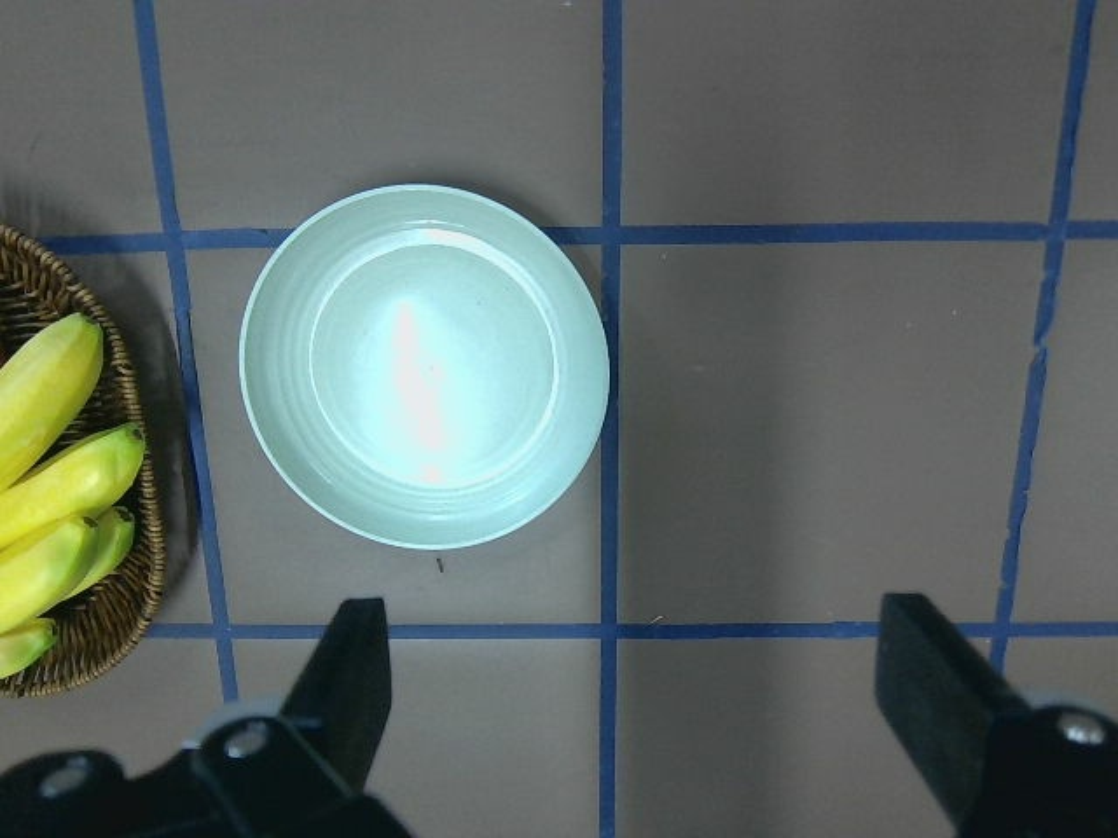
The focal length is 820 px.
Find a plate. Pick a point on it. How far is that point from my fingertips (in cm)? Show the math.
Where the fingertips would meet: at (631, 614), depth: about 15.9 cm
Plate: at (425, 357), depth: about 45.2 cm
Ahead = object depth - fingertip depth = 45.2 - 15.9 = 29.3 cm
Right of the fingertips: about -9.3 cm
Down from the fingertips: about -7.1 cm
Total distance = sqrt(ahead^2 + right^2 + down^2) = sqrt(29.3^2 + (-9.3)^2 + (-7.1)^2) = 31.5 cm
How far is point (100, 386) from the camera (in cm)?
44.2
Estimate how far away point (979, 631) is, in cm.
49.5
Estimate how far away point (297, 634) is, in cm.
50.3
